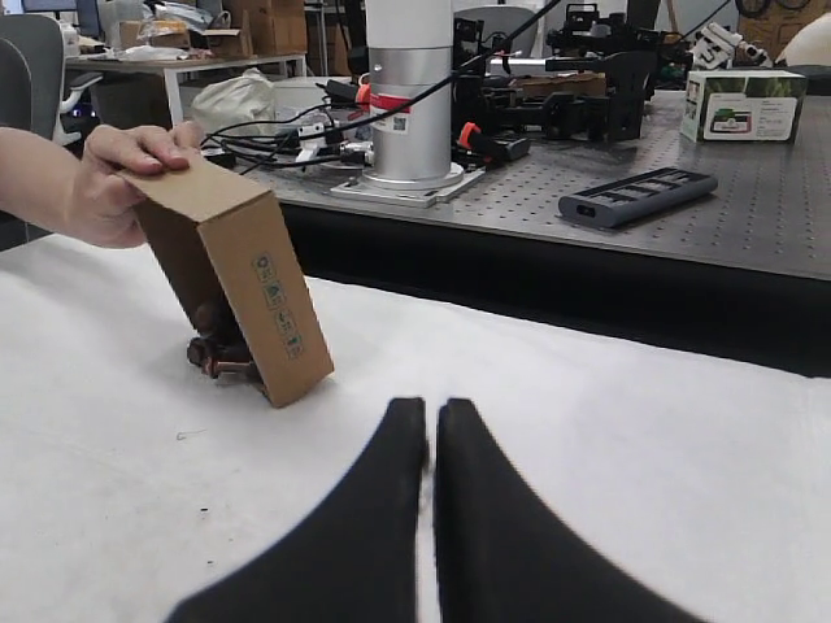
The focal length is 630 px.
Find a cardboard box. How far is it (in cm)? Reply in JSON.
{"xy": [212, 223], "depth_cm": 36.4}
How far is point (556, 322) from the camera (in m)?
0.627
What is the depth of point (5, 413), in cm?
47.1
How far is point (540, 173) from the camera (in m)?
0.821
